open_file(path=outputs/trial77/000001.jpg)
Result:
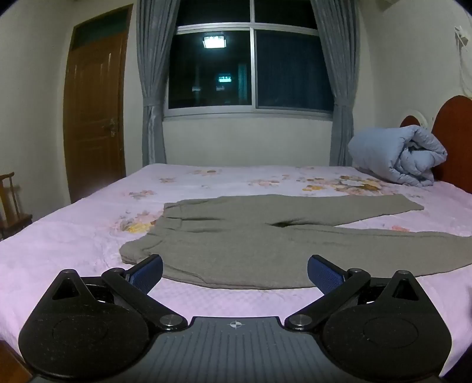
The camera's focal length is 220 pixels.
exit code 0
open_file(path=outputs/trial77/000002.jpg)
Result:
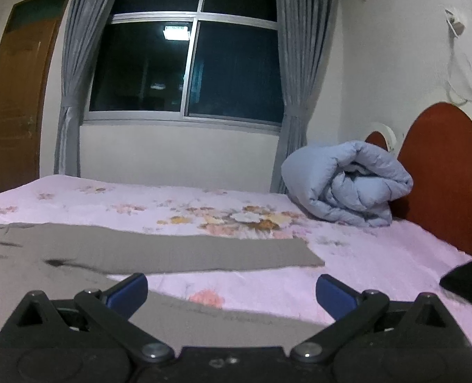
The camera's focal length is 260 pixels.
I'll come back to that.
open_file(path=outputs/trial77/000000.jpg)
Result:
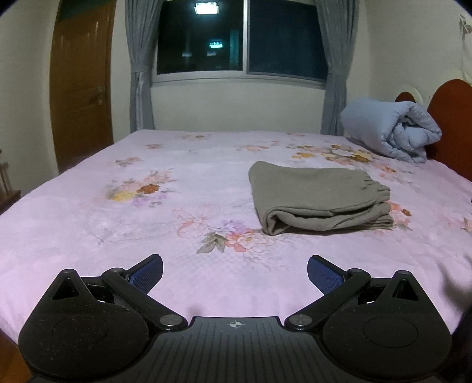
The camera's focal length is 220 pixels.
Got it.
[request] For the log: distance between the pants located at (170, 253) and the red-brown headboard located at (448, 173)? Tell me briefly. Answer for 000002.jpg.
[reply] About 1.01 m apart.
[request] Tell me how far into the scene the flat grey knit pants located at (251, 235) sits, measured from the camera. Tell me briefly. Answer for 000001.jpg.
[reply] Around 0.43 m.
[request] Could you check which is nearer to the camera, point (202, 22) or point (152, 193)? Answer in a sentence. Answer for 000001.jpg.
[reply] Point (152, 193) is closest.
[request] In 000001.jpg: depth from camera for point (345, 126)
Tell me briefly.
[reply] 1.71 m or so.
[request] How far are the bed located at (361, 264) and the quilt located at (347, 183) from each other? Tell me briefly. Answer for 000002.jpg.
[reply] About 0.41 m apart.
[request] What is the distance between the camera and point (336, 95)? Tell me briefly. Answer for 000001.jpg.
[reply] About 1.67 m from the camera.
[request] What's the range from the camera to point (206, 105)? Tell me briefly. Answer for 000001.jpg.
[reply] Around 1.83 m.
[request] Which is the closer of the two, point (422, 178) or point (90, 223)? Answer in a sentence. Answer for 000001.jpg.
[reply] Pretty sure it's point (90, 223).
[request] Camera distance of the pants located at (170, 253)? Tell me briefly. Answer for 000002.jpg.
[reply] Around 0.53 m.
